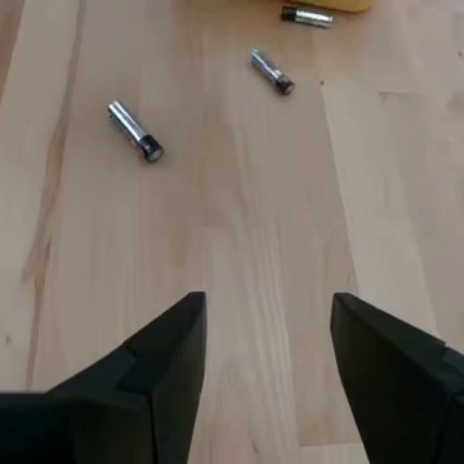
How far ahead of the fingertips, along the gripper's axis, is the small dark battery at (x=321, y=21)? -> 30.1 centimeters
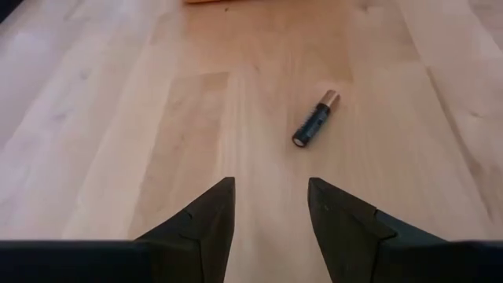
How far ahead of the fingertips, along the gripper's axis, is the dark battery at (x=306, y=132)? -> 5.1 centimeters
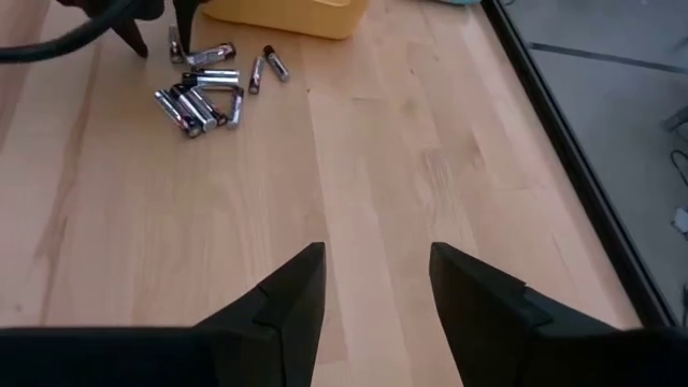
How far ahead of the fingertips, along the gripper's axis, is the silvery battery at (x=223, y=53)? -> 27.6 centimeters
